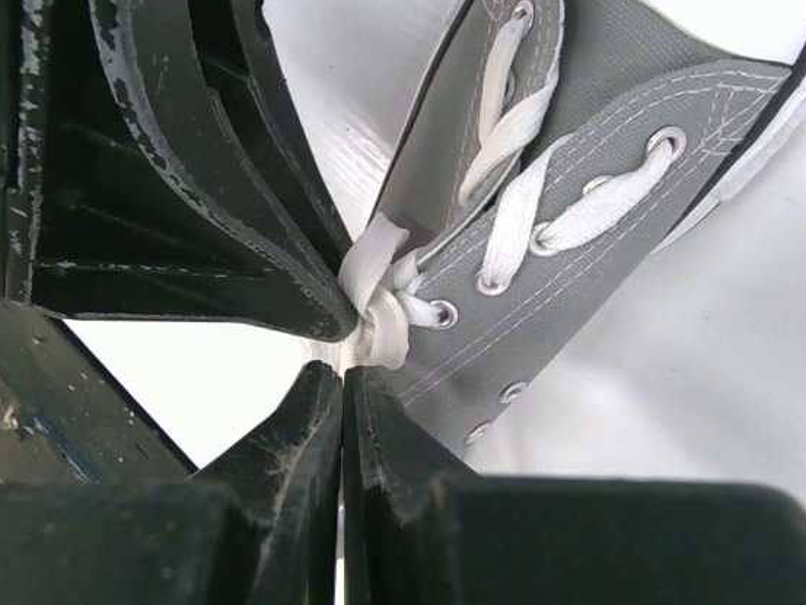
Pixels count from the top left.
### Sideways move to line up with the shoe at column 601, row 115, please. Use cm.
right: 5.8 centimetres

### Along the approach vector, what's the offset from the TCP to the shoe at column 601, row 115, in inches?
1.6 inches

